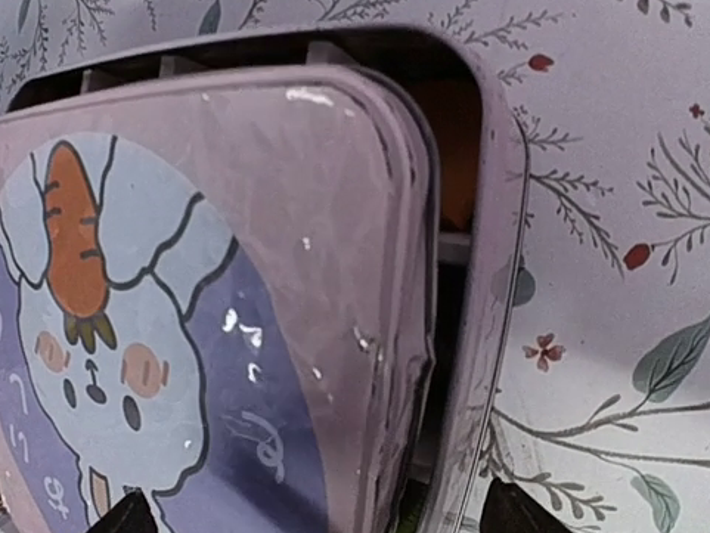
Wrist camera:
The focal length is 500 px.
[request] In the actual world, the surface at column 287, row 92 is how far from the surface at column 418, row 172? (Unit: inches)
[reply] approximately 1.0 inches
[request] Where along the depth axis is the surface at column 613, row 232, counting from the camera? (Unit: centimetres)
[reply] approximately 12.7 centimetres
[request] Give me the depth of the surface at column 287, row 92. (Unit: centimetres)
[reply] approximately 8.2 centimetres
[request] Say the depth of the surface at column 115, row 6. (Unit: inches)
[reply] approximately 8.2 inches
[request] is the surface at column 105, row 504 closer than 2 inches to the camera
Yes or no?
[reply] no
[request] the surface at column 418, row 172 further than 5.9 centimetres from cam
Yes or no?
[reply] yes
